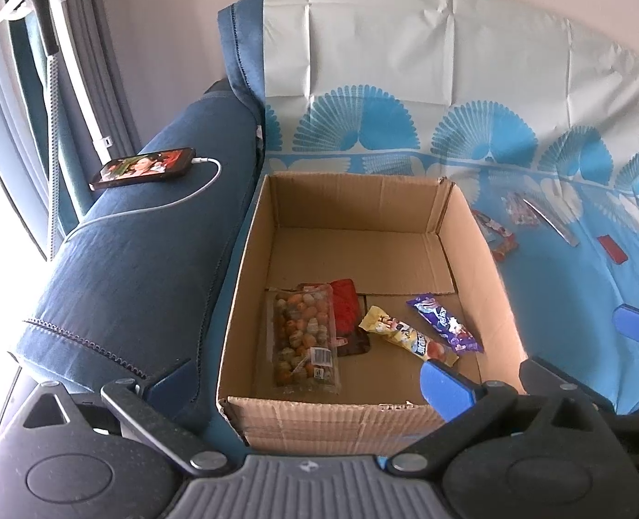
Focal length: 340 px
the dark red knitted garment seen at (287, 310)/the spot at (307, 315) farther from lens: no dark red knitted garment in this image
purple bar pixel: (447, 325)
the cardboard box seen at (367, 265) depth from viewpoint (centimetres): 50
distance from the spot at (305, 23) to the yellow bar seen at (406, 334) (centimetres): 63
